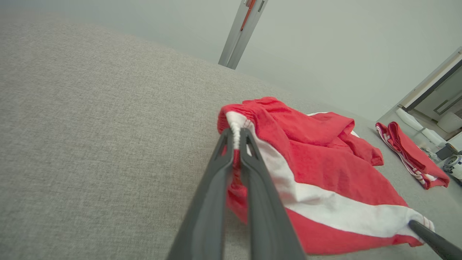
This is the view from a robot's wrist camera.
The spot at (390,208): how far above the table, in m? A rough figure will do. about 0.03 m
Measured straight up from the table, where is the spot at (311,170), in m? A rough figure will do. about 0.04 m
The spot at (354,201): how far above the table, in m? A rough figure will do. about 0.02 m
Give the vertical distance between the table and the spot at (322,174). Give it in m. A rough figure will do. about 0.04 m
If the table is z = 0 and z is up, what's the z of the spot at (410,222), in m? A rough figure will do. about 0.03 m
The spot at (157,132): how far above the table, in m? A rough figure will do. about 0.00 m
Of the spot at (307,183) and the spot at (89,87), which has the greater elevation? the spot at (307,183)
